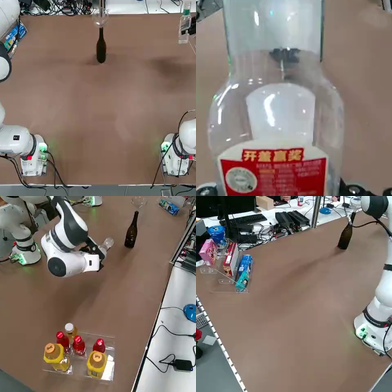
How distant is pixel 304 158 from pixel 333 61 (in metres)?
0.608

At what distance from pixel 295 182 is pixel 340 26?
76.7cm

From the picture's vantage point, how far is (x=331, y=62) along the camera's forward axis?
2.229 ft

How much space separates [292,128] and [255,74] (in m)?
0.031

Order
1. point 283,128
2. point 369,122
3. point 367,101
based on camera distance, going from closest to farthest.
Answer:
point 283,128 → point 369,122 → point 367,101

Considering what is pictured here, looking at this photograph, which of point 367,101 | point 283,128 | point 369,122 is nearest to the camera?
point 283,128

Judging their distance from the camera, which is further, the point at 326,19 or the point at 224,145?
the point at 326,19

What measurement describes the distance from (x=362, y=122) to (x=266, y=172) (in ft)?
1.401

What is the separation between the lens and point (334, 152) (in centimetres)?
10.9

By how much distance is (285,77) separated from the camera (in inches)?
4.14

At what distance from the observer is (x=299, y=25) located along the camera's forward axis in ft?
0.338

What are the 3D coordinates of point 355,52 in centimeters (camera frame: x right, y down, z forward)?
(18.6, -13.8, 66.4)

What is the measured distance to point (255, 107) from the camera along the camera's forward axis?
0.103 meters

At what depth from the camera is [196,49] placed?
1281 mm

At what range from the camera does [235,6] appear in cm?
10.2

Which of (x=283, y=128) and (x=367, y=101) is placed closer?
(x=283, y=128)

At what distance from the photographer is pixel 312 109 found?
10.4 cm

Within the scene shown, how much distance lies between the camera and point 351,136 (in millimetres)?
486

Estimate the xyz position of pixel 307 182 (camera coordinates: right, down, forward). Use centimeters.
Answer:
(0.6, 3.9, 10.4)

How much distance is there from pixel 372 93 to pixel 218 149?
48.8 centimetres

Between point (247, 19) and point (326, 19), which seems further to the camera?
point (326, 19)

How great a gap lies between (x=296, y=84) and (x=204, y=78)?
962 mm

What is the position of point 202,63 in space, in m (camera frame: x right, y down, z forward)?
(-0.456, -0.170, 1.108)
